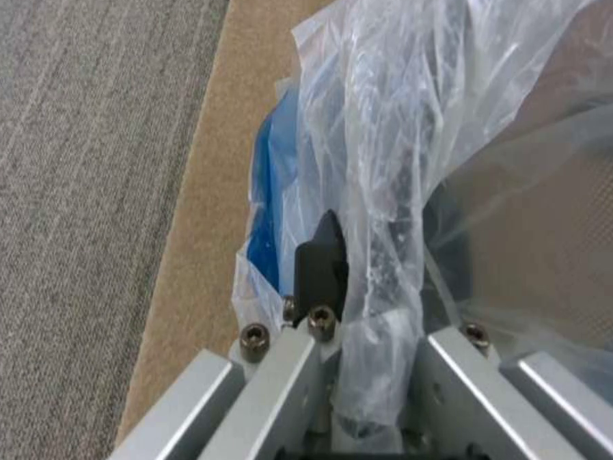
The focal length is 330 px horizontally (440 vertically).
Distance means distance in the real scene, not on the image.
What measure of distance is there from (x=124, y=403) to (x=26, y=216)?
24.8 centimetres

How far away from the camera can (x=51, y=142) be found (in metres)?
0.481

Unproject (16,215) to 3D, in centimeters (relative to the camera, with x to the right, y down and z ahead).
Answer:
(-38.8, -1.4, 44.3)

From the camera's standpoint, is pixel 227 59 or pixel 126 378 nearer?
pixel 126 378

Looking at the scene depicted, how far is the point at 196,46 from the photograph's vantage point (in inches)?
21.07

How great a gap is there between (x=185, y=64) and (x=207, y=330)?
1.059 feet

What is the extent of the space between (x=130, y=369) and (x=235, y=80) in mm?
328

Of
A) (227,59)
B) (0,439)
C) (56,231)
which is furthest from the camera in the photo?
(227,59)

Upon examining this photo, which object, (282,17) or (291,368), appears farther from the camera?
(282,17)

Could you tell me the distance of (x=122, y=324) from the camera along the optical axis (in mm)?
391

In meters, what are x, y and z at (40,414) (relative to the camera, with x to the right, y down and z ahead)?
(-0.293, 0.153, 0.361)

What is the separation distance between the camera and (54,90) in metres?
0.514

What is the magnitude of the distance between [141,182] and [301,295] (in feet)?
1.358

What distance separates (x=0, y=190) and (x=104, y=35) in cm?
23.7

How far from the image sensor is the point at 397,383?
92mm

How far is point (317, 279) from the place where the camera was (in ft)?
0.379

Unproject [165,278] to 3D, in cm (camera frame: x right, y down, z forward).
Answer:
(-17.1, 4.4, 40.3)

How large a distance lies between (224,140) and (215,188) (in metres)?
0.058

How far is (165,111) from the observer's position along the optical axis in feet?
1.619

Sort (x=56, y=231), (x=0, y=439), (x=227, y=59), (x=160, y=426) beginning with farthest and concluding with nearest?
1. (x=227, y=59)
2. (x=56, y=231)
3. (x=0, y=439)
4. (x=160, y=426)

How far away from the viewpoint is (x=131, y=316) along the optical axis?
39.4 cm

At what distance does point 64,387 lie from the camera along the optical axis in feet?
1.211

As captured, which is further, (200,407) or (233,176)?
(233,176)
